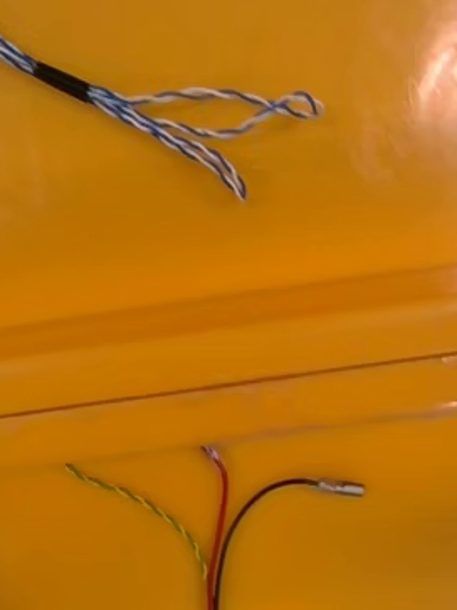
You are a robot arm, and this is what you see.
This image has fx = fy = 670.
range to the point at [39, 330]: 8.9 in
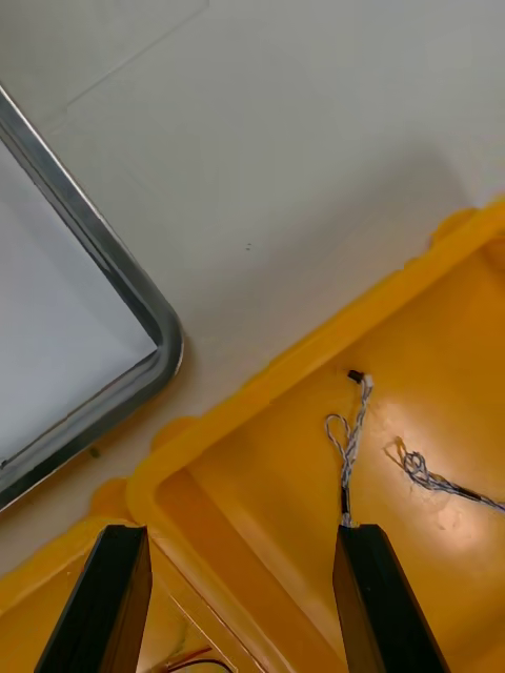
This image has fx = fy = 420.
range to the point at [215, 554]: 10.1 in
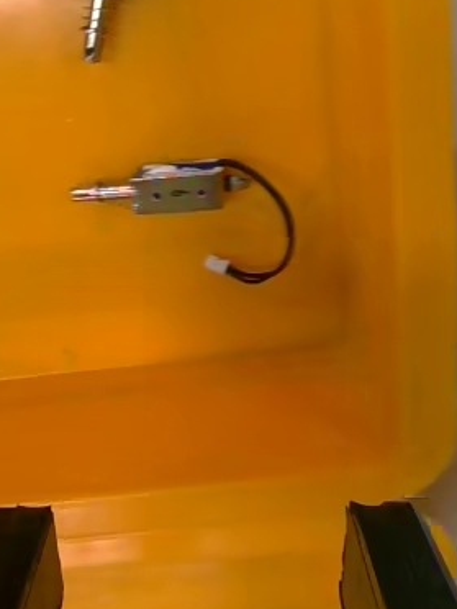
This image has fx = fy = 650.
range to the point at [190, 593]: 12.3 in
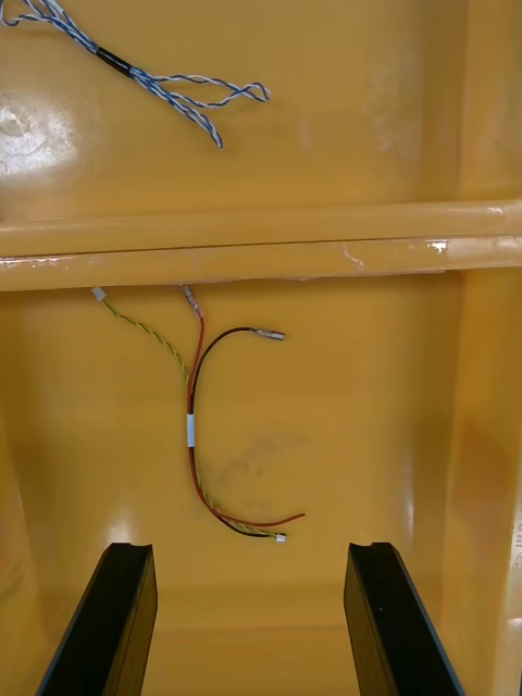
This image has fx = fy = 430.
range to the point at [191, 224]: 7.6 in
